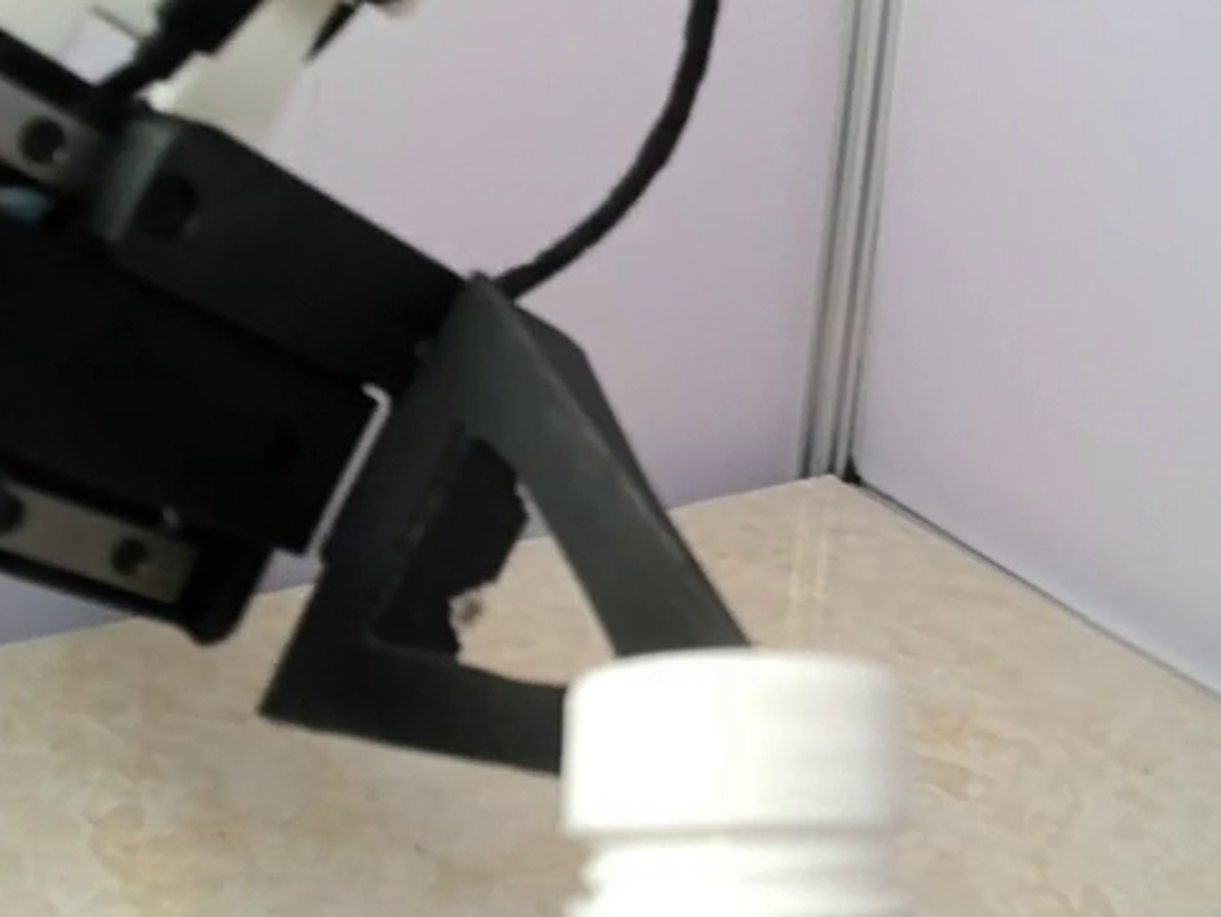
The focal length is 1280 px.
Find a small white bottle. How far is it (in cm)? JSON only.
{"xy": [732, 777], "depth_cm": 8.0}
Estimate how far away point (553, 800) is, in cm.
59.5
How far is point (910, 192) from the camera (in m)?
0.953
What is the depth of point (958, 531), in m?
0.956
